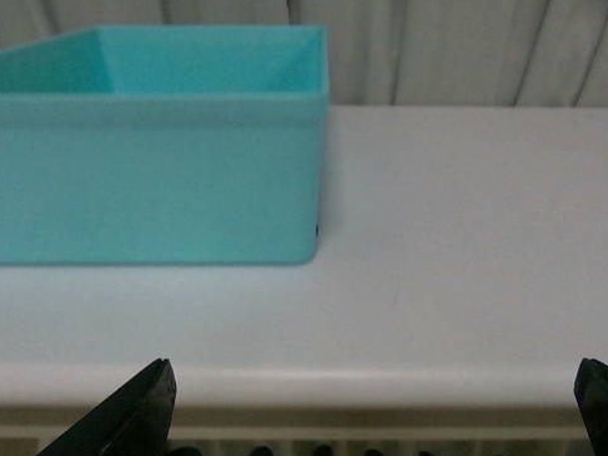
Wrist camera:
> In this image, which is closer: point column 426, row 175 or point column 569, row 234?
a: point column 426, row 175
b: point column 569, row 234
b: point column 569, row 234
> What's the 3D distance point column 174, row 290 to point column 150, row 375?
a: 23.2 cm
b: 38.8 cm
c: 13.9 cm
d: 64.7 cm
a: 23.2 cm
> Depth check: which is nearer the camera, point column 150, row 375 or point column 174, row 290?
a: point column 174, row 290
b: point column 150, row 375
b: point column 150, row 375
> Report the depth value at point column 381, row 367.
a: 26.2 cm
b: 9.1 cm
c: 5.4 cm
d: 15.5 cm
a: 26.2 cm
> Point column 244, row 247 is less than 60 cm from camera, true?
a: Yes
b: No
a: Yes
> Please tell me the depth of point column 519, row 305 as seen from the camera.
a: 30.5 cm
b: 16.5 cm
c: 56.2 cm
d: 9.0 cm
a: 30.5 cm
